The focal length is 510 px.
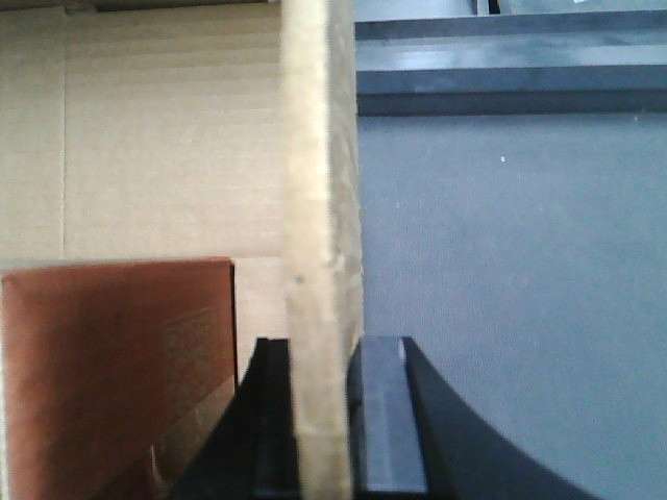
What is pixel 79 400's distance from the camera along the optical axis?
13.4 centimetres

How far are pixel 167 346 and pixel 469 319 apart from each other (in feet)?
1.35

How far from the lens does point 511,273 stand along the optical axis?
22.26 inches

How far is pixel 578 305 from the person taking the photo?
1.743 feet

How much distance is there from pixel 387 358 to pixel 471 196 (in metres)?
0.56

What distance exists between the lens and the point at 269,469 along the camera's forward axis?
7.3 cm

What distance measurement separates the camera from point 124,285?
6.15 inches

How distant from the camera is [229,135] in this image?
27.9cm

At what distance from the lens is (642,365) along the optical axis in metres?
0.48

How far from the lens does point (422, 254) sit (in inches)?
22.80

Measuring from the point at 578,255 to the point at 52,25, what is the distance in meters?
0.53

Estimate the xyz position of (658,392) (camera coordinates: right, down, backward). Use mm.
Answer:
(294, 144, -468)

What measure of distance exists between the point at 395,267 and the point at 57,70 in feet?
1.20

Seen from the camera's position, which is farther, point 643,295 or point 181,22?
point 643,295

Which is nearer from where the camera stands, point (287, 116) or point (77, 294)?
point (287, 116)

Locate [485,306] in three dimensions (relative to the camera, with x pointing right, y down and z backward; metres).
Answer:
(0.160, 0.078, -0.544)

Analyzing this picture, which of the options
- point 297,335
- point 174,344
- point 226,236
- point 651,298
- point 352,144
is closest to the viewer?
point 297,335

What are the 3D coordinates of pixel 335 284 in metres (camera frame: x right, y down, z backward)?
(0.000, 0.008, -0.075)

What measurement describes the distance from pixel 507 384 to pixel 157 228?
366 mm

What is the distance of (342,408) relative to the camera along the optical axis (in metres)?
0.07

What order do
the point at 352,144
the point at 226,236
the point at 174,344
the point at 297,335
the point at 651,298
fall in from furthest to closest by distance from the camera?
the point at 651,298 → the point at 226,236 → the point at 174,344 → the point at 352,144 → the point at 297,335

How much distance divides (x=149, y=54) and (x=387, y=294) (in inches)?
13.17
